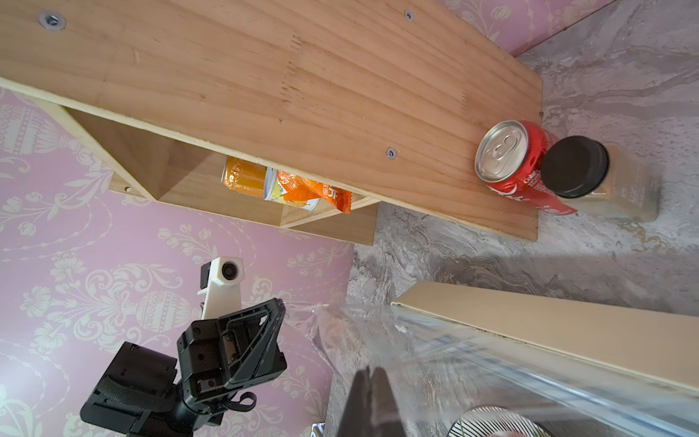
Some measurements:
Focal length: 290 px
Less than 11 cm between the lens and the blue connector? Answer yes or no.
I can't answer that: there isn't a blue connector in the photo.

What depth does the camera see the black-lidded jar at?
It's about 20.2 cm away.

How far away does point [163, 375] sit from the point where this was shot?
It's roughly 33.8 cm from the lens.

